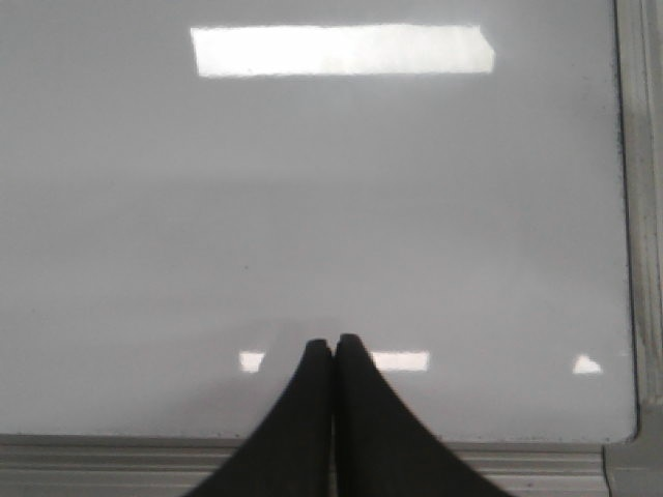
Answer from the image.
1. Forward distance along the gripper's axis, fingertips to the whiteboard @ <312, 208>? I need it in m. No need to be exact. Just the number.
0.06
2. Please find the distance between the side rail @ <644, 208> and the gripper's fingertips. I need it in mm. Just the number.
119
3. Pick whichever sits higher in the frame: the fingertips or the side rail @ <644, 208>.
the side rail @ <644, 208>
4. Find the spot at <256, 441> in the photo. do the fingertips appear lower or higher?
higher
